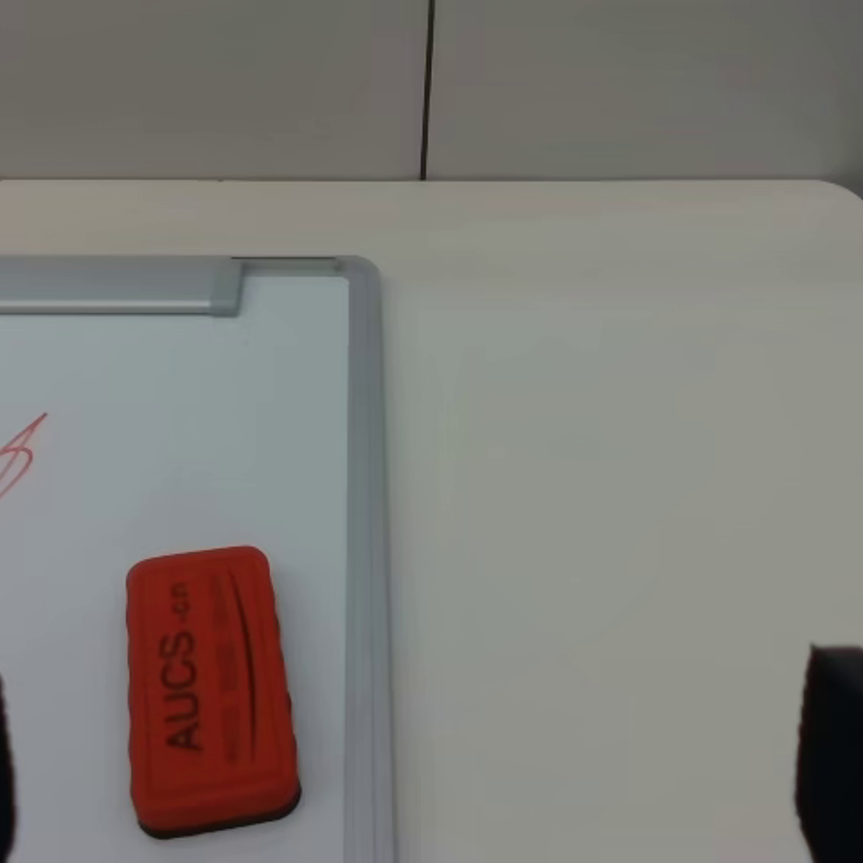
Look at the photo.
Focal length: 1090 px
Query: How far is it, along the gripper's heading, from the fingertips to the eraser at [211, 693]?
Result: ~8.6 inches
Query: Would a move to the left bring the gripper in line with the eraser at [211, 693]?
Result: Yep
